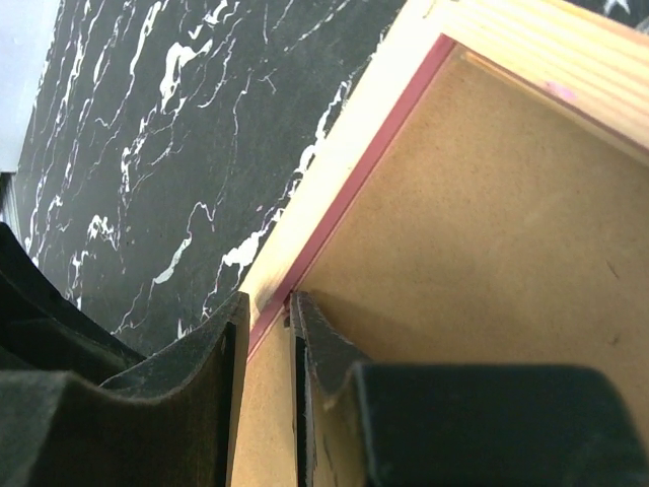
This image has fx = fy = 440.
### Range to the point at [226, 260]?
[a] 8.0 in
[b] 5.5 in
a

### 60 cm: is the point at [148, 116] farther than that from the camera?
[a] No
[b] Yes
a

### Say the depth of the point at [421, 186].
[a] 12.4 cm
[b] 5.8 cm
a

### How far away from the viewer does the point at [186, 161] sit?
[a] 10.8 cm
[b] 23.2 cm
b

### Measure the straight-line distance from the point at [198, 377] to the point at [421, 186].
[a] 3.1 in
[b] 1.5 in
a

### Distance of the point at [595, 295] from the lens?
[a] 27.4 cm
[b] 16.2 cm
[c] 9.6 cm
c

